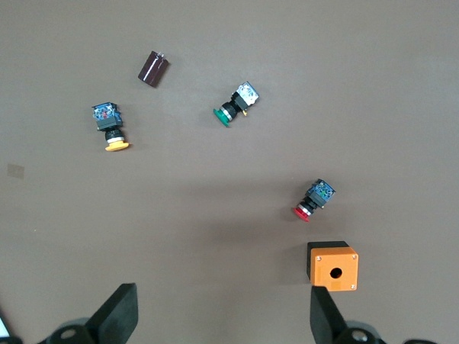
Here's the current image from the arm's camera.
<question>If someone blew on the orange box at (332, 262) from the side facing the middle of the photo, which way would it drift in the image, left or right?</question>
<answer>right</answer>
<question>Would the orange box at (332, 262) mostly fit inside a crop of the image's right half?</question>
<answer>yes</answer>
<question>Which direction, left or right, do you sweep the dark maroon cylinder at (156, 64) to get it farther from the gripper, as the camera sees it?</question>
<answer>left</answer>
